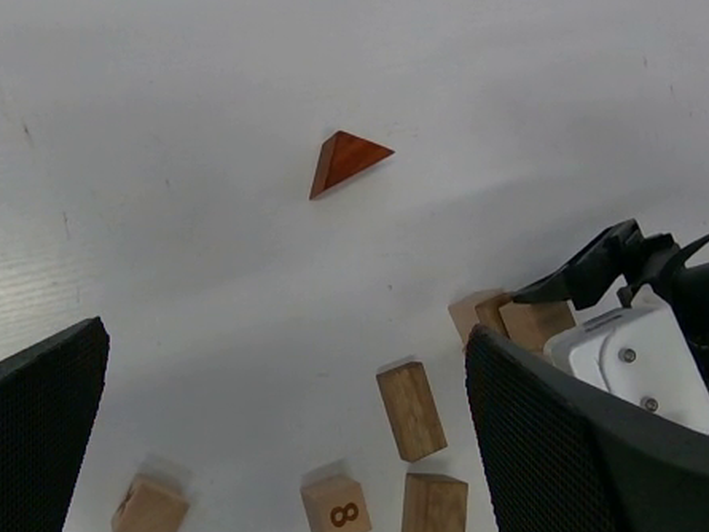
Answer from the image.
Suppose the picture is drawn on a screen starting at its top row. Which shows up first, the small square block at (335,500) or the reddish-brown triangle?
the reddish-brown triangle
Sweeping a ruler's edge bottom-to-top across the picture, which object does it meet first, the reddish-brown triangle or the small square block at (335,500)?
the small square block
